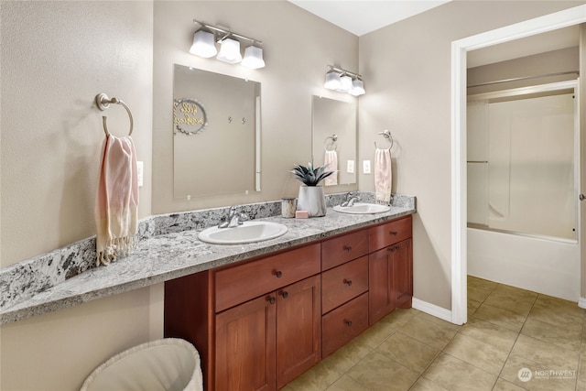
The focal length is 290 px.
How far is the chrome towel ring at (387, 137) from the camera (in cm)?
255.1
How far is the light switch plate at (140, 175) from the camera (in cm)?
139.6
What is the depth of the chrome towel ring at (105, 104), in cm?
110.2
